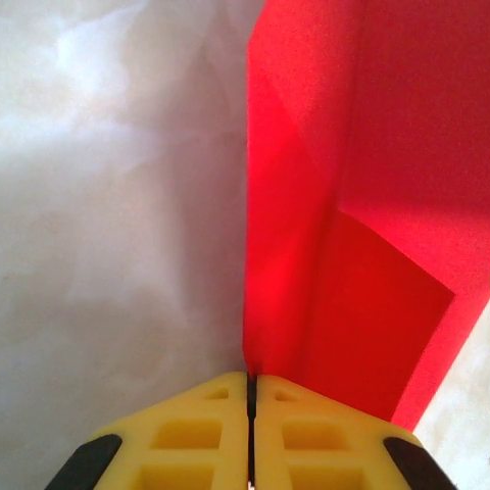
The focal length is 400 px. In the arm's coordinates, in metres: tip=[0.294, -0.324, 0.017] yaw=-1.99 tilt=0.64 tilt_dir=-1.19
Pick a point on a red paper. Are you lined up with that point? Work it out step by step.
Red paper: pixel (415, 127)
Going straight down, the gripper lands at: (247, 391)
Offset right in the picture ≈ 0.037 m
Offset up in the picture ≈ 0.064 m
Picture right, in the arm's axes = (cos(yaw), sin(yaw)) = (cos(-1.99), sin(-1.99)) = (-0.407, -0.913)
Picture up, in the arm's axes = (-sin(yaw), cos(yaw)) = (0.913, -0.407)
Move = offset right * picture right + offset up * picture up = 0.037 * (-0.407, -0.913) + 0.064 * (0.913, -0.407) = (0.043, -0.060) m
Goal = tip + move = (0.294, -0.324) + (0.043, -0.060) = (0.337, -0.384) m
Distance to move = sqrt(0.043^2 + (-0.060)^2) = 0.074 m
Lined up (within 0.02 m)? 0.074 >= 0.02, so no
